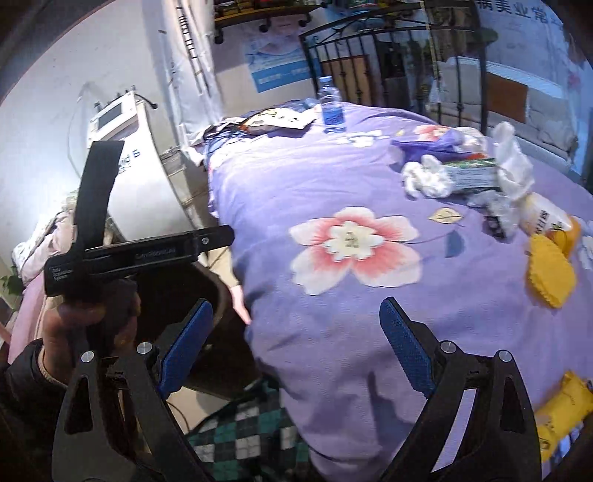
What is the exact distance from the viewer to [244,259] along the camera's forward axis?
13.08 inches

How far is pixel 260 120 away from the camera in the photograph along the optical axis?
2.274 ft

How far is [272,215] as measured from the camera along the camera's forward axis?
353mm

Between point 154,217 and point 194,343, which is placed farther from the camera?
point 154,217

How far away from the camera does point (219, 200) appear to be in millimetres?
556

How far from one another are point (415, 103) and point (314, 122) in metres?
1.310

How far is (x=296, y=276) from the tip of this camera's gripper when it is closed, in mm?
130

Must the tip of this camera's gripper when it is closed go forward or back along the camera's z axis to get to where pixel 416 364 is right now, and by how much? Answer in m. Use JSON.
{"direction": "back", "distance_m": 0.061}

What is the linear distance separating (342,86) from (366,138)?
3.222ft

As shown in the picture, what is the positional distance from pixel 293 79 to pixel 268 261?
1565 millimetres

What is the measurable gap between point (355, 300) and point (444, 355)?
0.497ft

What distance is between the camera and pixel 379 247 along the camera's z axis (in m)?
0.249

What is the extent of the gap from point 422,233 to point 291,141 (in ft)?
1.684

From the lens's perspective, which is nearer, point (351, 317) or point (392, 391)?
point (392, 391)

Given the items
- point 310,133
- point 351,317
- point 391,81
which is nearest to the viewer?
point 351,317

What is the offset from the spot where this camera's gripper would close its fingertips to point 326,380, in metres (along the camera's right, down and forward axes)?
(0.024, 0.086, 0.042)

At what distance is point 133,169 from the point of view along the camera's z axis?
0.793m

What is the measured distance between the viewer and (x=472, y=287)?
18.1 cm

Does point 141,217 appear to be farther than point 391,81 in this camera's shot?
No

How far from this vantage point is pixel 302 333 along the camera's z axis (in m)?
0.214

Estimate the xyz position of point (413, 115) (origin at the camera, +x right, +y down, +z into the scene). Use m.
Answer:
(0.367, -0.398, 0.580)

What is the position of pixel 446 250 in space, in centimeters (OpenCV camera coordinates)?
(17.6, 1.2, 22.9)

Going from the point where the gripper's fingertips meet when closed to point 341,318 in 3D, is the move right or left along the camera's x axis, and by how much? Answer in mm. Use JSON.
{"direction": "right", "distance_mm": 40}

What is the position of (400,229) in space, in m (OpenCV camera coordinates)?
(0.130, -0.013, 0.269)

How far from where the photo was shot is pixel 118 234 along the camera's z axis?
2.853 ft

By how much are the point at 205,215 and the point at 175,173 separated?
606 mm

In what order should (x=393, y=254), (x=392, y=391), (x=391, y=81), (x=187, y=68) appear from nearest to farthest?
(x=392, y=391) < (x=393, y=254) < (x=187, y=68) < (x=391, y=81)
